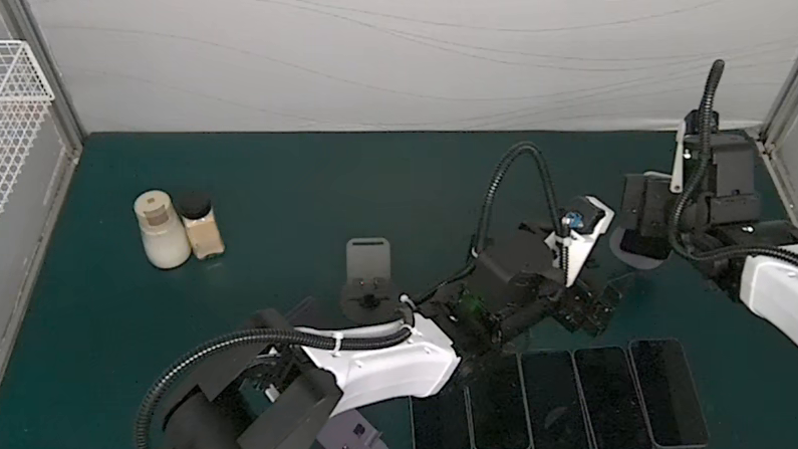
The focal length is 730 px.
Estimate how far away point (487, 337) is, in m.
0.714
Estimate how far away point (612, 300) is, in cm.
77.5
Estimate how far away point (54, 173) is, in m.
1.222
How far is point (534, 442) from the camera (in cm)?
89.5
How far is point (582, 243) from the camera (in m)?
0.746
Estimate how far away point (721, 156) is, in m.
0.694
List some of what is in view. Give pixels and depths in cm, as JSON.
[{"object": "phone with cracked screen", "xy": [607, 379], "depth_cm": 95.3}, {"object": "cream plastic bottle", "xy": [167, 244], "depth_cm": 105.3}, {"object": "black folding phone stand", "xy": [491, 264], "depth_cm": 68.5}, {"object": "small brown bottle", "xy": [199, 217], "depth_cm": 101.6}]
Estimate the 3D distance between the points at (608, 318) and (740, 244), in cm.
17.4
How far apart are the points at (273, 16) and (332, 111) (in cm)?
19.4
